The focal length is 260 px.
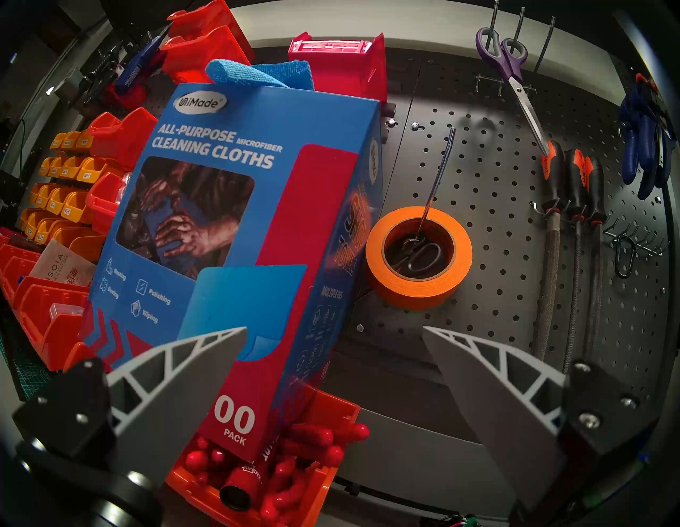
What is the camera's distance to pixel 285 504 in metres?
0.13

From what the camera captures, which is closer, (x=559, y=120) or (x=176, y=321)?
(x=176, y=321)

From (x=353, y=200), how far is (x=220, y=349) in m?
0.12

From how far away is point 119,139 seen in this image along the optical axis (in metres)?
0.28

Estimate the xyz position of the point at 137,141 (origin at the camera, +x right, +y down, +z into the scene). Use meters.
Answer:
(-0.268, -0.163, 0.306)

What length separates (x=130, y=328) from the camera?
162 millimetres

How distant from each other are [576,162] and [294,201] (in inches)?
14.75

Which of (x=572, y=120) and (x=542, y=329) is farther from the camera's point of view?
(x=572, y=120)

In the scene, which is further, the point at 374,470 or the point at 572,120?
the point at 572,120

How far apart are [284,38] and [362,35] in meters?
0.23

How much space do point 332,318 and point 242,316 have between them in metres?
0.09

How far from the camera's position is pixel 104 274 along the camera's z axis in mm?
177

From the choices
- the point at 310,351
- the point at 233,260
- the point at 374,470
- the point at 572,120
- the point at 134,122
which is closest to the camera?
the point at 233,260

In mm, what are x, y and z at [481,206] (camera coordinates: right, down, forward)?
(191, -72, 322)

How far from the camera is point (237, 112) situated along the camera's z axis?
17.5 cm

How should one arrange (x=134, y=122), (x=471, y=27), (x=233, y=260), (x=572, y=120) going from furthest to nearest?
(x=471, y=27) > (x=572, y=120) > (x=134, y=122) > (x=233, y=260)

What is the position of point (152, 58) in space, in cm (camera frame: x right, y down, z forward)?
(-36.4, -40.5, 41.1)

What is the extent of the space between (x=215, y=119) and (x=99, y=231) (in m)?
0.21

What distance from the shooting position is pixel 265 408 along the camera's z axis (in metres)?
0.14

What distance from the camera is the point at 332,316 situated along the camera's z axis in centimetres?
21.2

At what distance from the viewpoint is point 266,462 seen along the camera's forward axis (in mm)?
147

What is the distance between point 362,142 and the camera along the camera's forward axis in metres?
0.16

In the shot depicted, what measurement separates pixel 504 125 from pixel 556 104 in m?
0.11
